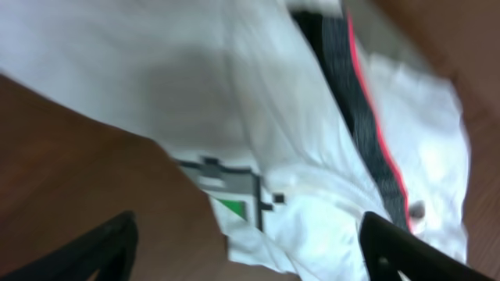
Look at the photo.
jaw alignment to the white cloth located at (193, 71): 53 mm left, then 30 mm up.
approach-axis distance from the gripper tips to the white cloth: 173 mm.
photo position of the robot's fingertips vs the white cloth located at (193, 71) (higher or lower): Lower.
